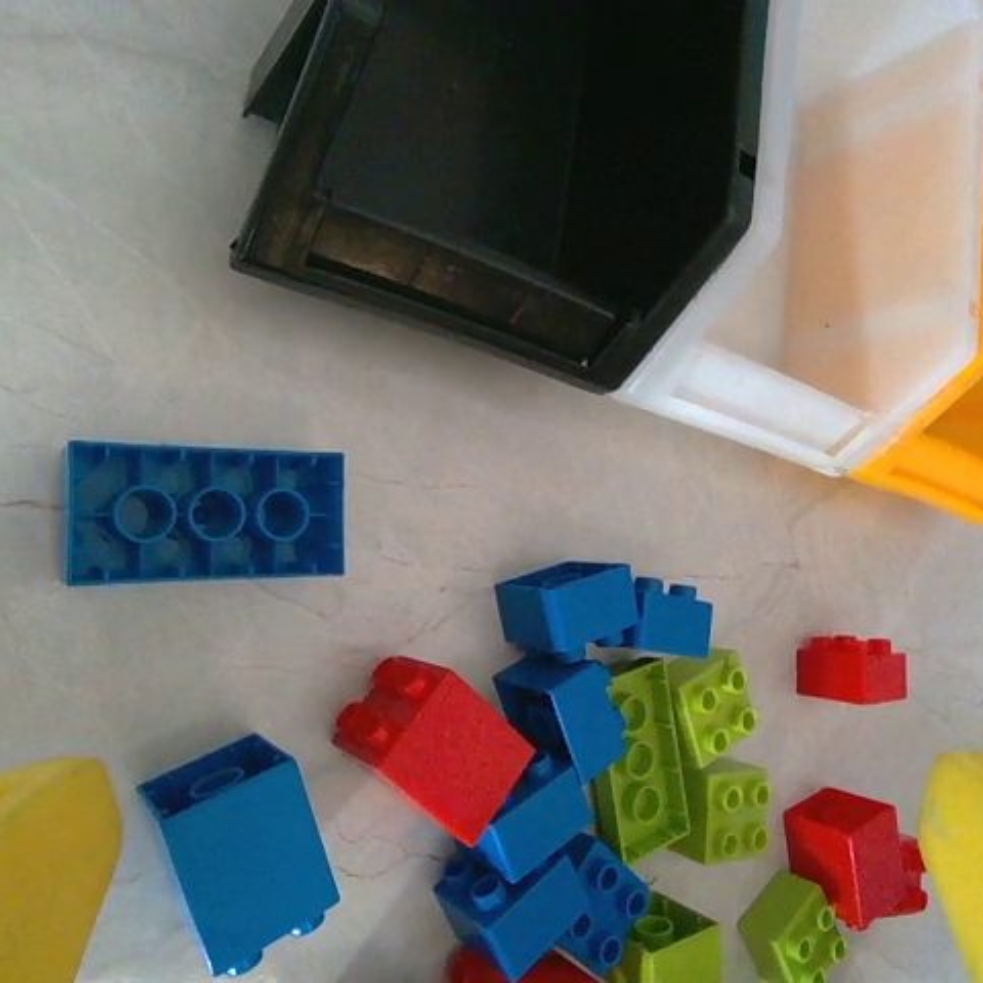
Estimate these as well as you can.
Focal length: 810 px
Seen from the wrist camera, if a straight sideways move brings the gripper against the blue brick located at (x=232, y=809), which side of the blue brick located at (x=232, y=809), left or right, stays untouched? Left.
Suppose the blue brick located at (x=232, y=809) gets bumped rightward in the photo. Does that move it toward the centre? Yes.
